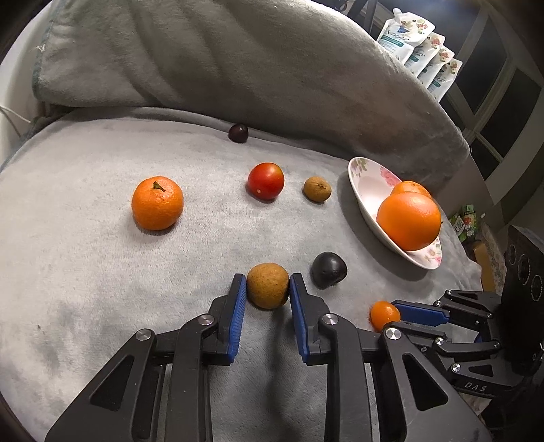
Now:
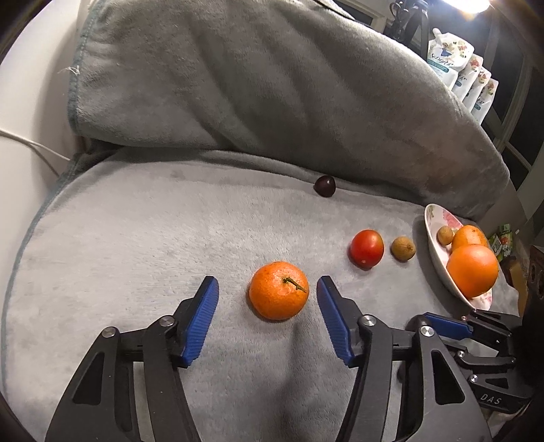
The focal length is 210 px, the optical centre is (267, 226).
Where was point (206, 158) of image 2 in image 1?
[136, 114]
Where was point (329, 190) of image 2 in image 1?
[241, 136]
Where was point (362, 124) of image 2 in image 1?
[274, 74]
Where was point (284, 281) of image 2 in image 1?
[153, 187]
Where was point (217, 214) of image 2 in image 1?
[129, 152]
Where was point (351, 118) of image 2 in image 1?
[261, 69]
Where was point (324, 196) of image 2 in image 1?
[236, 141]
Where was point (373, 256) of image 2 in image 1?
[270, 187]
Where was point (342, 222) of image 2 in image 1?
[249, 161]
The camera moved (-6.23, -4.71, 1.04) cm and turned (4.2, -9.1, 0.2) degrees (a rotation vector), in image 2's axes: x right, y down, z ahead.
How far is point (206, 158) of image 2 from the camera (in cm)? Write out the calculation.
Same point in image 1: (136, 114)
Lens distortion: too large to triangulate
Depth ~ 21.3 cm
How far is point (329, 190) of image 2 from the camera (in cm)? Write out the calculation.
Same point in image 1: (241, 136)
Lens distortion: too large to triangulate
Depth ~ 22.0 cm
